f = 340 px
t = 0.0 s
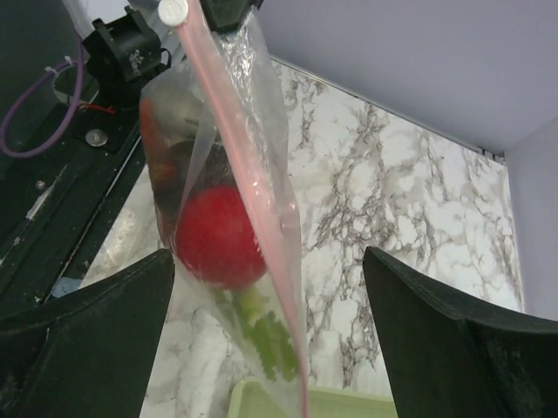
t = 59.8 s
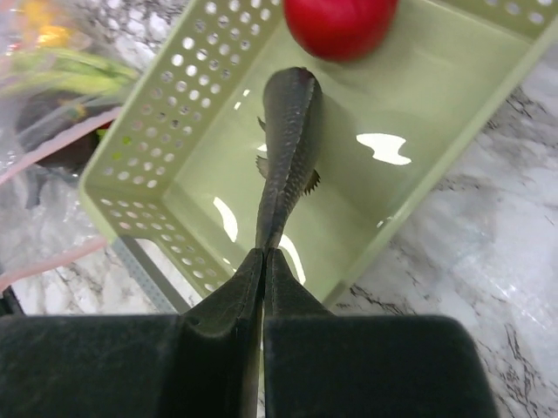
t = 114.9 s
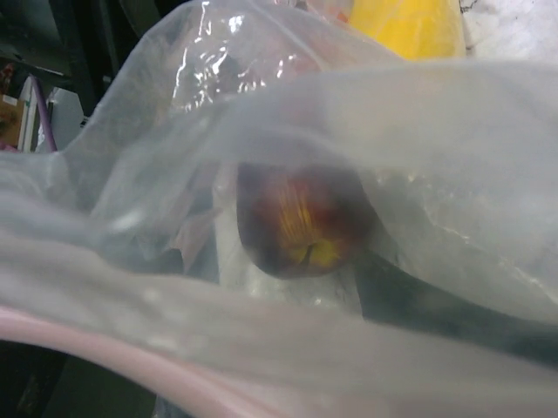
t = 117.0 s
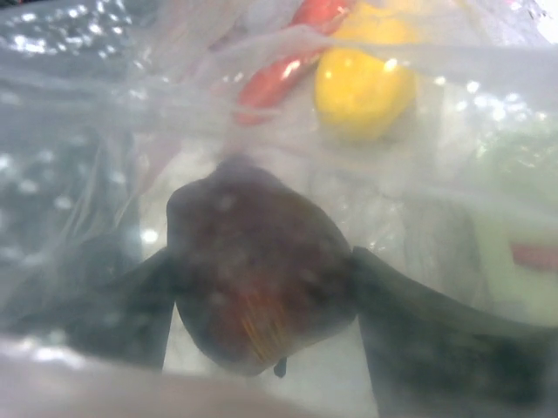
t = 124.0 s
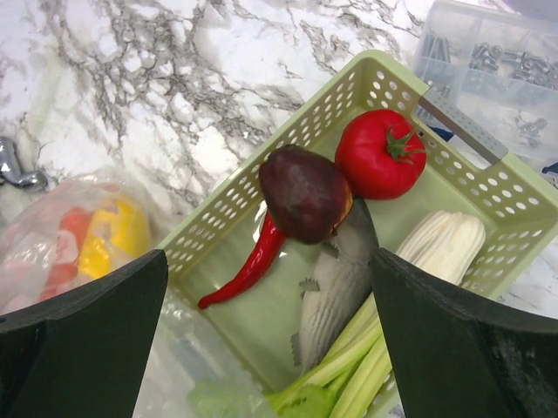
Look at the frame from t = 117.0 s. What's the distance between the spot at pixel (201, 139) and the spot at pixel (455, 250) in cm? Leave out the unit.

21.7

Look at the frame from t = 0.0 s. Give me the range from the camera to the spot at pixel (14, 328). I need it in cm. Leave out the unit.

6.7

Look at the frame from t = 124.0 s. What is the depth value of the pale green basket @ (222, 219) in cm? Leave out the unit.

32.4

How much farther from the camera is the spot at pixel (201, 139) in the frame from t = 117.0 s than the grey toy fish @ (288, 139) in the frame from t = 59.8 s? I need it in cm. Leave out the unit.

12.5

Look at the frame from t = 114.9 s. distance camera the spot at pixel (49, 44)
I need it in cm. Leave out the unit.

16.8

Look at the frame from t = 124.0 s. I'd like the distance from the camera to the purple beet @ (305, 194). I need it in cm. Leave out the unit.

26.3

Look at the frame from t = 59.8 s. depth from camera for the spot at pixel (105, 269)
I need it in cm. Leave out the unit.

36.2

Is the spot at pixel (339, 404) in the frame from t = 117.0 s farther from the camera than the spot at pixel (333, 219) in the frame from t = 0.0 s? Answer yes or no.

no

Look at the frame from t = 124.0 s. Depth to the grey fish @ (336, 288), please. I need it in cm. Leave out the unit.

30.1

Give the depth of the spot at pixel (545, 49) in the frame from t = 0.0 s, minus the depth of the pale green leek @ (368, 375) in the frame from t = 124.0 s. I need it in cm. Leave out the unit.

35.7

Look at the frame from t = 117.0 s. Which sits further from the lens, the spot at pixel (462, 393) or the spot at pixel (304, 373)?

spot at pixel (304, 373)

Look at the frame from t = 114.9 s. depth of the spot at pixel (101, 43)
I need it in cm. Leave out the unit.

15.4

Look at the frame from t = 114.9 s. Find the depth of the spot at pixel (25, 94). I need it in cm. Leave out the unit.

198.9

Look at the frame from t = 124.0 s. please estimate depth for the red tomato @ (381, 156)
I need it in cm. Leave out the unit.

28.7

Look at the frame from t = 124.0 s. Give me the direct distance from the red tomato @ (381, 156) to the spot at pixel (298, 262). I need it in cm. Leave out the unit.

13.1

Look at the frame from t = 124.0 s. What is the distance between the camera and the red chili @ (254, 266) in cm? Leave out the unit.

32.4

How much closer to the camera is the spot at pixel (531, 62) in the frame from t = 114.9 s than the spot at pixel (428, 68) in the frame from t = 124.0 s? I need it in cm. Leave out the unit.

18.6

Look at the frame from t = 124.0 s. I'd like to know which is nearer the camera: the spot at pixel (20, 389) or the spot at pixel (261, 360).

spot at pixel (20, 389)

